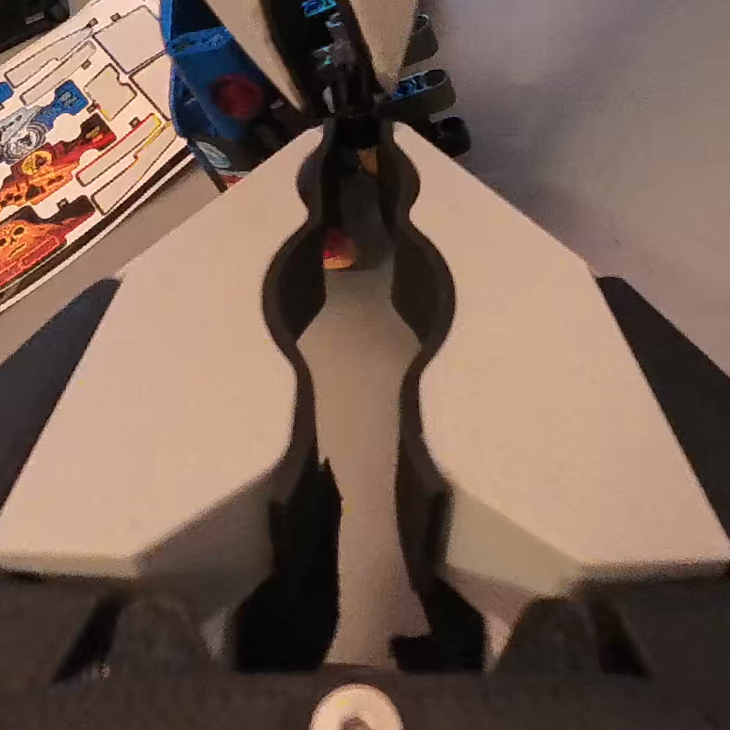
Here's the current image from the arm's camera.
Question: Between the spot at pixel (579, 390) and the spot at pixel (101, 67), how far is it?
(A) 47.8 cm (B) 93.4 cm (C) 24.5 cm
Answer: (C) 24.5 cm

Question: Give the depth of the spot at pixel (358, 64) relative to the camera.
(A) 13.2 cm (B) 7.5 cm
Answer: (A) 13.2 cm

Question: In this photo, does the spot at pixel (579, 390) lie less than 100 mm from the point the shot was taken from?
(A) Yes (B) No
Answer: (A) Yes

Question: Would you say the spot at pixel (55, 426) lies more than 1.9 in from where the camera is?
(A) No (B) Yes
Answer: (B) Yes

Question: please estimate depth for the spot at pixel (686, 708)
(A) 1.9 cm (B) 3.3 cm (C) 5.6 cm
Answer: (C) 5.6 cm

